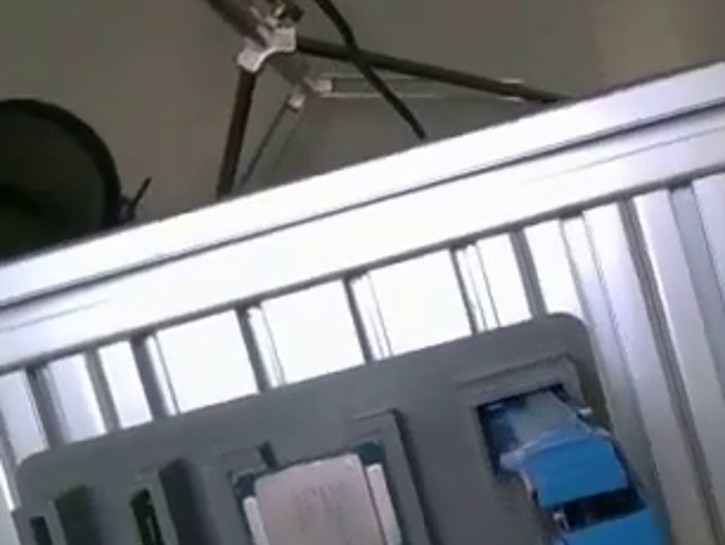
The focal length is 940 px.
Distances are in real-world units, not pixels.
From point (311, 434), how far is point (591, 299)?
0.108m

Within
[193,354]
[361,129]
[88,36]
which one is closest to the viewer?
[193,354]

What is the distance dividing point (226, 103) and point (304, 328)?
2.830 feet

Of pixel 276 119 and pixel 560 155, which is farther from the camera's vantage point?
pixel 276 119

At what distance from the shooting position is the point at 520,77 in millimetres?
1120

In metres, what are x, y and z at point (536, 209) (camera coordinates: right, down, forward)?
(0.061, -0.022, 0.327)

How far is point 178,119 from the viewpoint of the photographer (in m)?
1.166

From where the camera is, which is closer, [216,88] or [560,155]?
[560,155]

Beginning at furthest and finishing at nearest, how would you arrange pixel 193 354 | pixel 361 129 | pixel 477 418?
1. pixel 361 129
2. pixel 193 354
3. pixel 477 418

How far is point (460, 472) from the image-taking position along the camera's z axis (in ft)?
1.039

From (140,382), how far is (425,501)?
10.9cm

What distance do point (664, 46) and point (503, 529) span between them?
3.030ft

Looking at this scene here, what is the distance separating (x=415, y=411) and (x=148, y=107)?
924mm

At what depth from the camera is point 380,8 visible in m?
1.149

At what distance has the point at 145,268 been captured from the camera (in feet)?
1.133

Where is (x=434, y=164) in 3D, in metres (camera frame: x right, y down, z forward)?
(0.026, -0.037, 0.332)

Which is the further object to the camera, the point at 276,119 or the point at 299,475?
the point at 276,119

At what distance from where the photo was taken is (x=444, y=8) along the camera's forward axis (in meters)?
1.139

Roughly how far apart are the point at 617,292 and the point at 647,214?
0.030 m

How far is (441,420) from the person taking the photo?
1.049ft

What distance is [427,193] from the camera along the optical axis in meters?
0.333

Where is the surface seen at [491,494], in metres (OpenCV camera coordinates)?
(0.044, 0.076, 0.314)

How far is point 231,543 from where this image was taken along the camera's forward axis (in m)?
0.324
